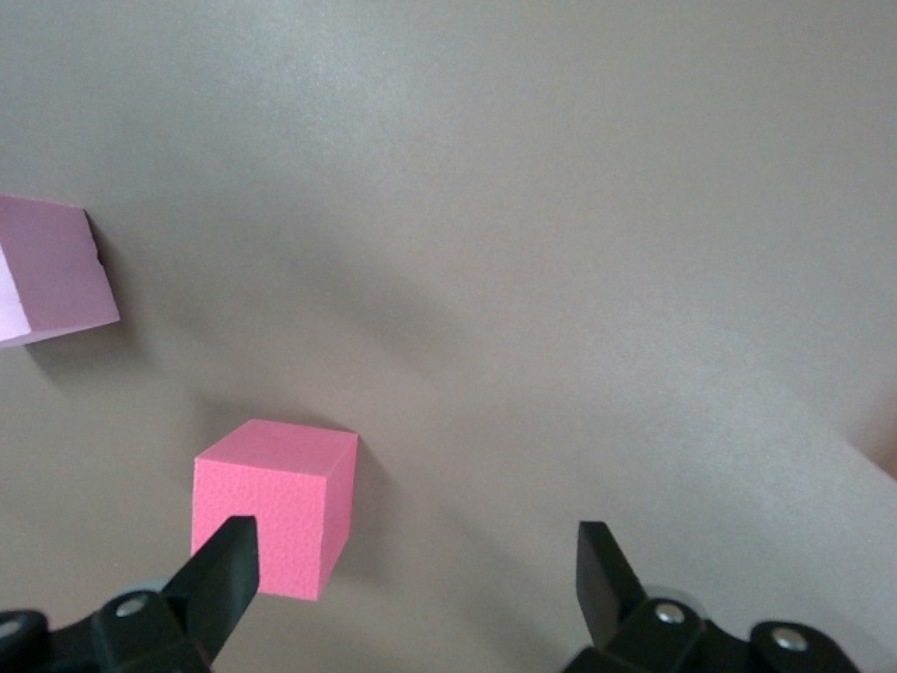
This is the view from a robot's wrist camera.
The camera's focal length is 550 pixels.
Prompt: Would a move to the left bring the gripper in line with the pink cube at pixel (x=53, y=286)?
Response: yes

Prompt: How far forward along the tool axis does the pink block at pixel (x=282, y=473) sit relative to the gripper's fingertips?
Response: The pink block at pixel (x=282, y=473) is 7.0 centimeters ahead.

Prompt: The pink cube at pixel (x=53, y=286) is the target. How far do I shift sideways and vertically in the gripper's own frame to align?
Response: Aligning the claw with the pink cube at pixel (x=53, y=286) in the gripper's own frame takes 17.4 centimeters left and 8.0 centimeters up.

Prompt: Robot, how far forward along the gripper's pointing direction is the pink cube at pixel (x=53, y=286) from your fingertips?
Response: Around 9.1 centimeters to go.

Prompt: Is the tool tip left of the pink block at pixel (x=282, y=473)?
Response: no

